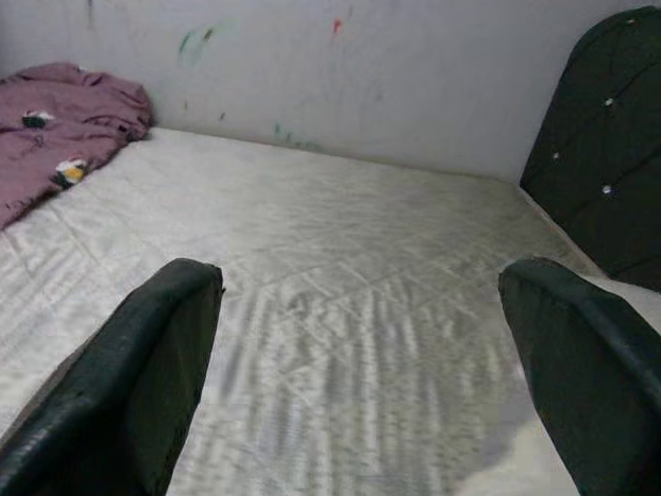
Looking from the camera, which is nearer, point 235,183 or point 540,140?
point 235,183

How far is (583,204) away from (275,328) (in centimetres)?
85.2

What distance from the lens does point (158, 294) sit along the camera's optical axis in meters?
0.075

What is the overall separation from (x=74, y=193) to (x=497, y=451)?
0.925m

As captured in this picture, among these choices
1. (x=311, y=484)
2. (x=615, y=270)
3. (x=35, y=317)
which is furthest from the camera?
(x=615, y=270)

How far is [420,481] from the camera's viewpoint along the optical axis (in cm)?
48.9

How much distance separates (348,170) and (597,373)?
124.7 centimetres

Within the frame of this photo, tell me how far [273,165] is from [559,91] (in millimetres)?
849

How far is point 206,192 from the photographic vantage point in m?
1.020

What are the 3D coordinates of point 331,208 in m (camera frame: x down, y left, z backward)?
(-0.094, -0.001, -1.052)

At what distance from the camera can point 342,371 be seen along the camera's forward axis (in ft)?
2.013

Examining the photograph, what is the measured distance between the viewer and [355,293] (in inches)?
30.53

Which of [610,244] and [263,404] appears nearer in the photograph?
[263,404]

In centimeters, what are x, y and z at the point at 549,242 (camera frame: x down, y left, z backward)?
(-1.3, -54.7, -108.6)

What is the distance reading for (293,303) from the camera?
726mm

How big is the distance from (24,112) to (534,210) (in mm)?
1397

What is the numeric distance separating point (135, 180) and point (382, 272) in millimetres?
623

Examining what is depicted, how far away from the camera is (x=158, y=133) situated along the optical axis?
131.3cm

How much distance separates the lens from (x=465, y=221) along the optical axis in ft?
3.663

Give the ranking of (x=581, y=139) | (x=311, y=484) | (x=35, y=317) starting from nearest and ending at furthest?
1. (x=311, y=484)
2. (x=35, y=317)
3. (x=581, y=139)

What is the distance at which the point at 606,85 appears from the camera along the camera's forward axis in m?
1.060

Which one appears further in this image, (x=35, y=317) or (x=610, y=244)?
(x=610, y=244)

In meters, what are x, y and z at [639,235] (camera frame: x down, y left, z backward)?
(-0.026, -0.638, -0.900)
